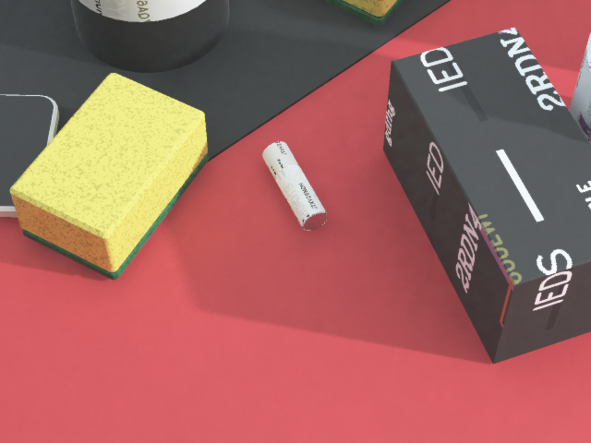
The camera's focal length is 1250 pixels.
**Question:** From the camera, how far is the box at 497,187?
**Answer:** roughly 559 millimeters

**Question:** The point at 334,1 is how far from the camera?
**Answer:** roughly 716 millimeters

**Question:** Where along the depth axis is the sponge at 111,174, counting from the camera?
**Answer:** roughly 601 millimeters

